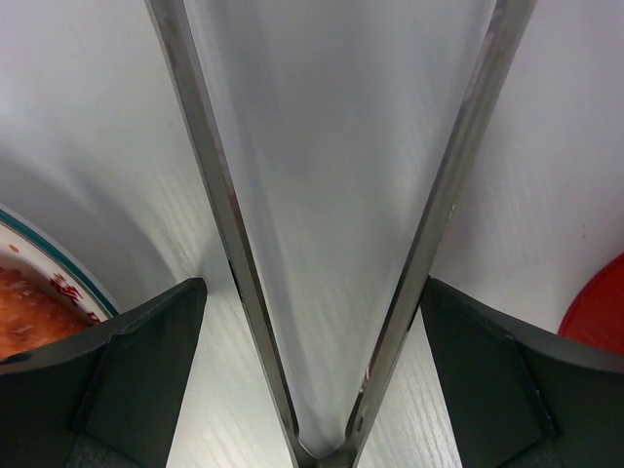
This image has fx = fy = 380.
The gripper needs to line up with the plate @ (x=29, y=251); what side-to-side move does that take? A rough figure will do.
Left by 10 cm
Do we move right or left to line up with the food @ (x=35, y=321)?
Left
